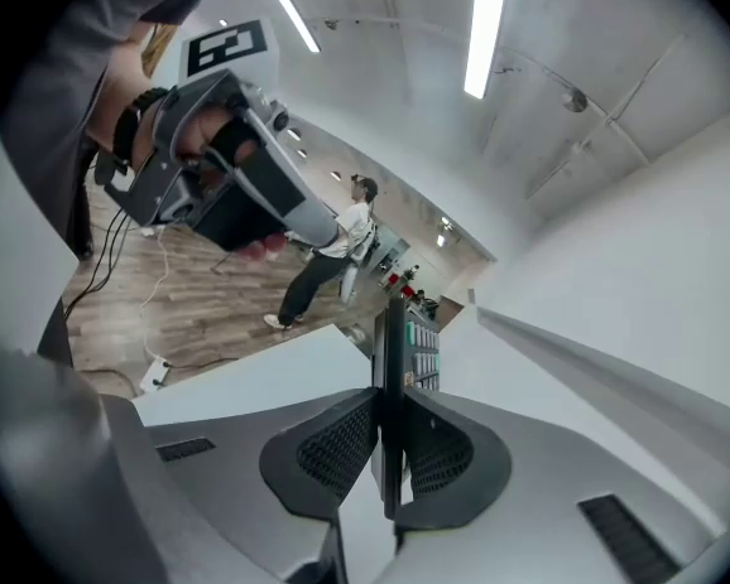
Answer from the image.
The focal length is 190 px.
Compute the depth of pixel [519, 170] in camera coordinates. 1.64 m
Compute the norm of the vector from pixel [548, 391] to pixel [454, 222]. 2.02 m
How far away does pixel [512, 231] sit from the point where this was shot? 1.78 m
Which is the closer of the two, pixel [284, 361] or pixel [398, 146]? pixel [284, 361]
am i right that pixel [331, 294] is further from camera than pixel [454, 222] yes
is pixel [548, 391] closer than 0.3 m to the camera no
How far apart are pixel [519, 170] and pixel [512, 231] in real space, point to point? 0.80 m
Please estimate how far pixel [284, 361] lies from pixel [398, 146]. 2.95 m
